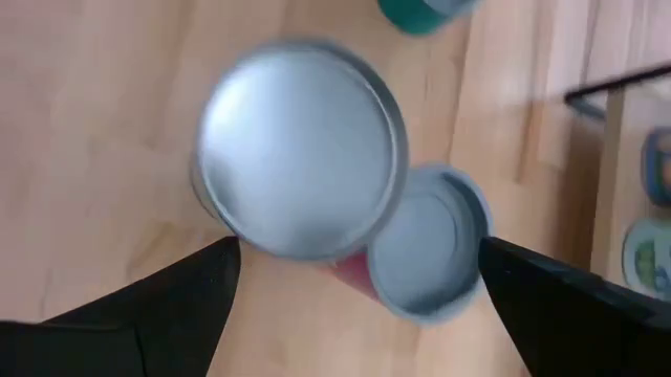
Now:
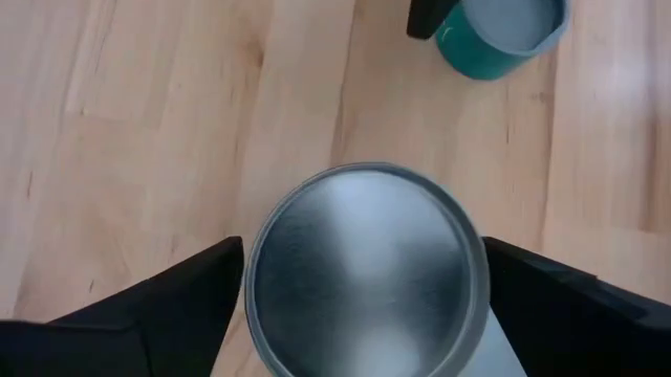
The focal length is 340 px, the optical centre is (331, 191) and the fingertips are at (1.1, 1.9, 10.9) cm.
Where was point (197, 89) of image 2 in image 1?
out of view
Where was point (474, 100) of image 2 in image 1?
[402, 50]
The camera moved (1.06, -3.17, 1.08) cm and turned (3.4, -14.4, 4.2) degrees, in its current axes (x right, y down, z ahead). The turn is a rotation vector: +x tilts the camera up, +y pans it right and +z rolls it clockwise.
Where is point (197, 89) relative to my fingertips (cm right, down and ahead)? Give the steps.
In image 1: out of view, so can't triangulate
Estimated depth ≈ 17.9 cm
Right of the camera = (x - centre x) · depth / focal length = (197 - 331) · 17.9 / 340 = -7.1 cm
Down from the camera = (y - centre y) · depth / focal length = (89 - 191) · 17.9 / 340 = -5.4 cm
From the fingertips = (right, down, depth) - fingertips = (-7.1, -5.4, 17.9) - (1.1, 1.9, 10.9) = (-8.2, -7.3, 7.0) cm
Is that point where the fingertips would close? no
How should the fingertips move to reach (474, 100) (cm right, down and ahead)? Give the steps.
In image 1: (402, 50)
Lens distortion: small
Corrected for the turn = (402, 50) rotated by (-3.4, 14.4, -4.2) degrees = (484, 54)
Disparity in y = 54 - 100 = -46 px
Pixels from centre = 54 - 191 = -137 px
Depth = (focal length · move down - pixels from centre · move ahead) / disparity = (340 · (-3.17) - (-137) · 1.08) / (-46) = (-1077.8 - (-147.96)) / (-46) = -929.84 / (-46) = 20.2 cm
Right of the camera = (x - centre x) · depth / focal length = (474 - 331) · 20.2 / 340 = 8.5 cm
Down from the camera = (y - centre y) · depth / focal length = (100 - 191) · 20.2 / 340 = -5.4 cm
From the fingertips = (right, down, depth) - fingertips = (8.5, -5.4, 20.2) - (1.1, 1.9, 10.9) = (7.4, -7.3, 9.3) cm
Is that point where the fingertips would close? no
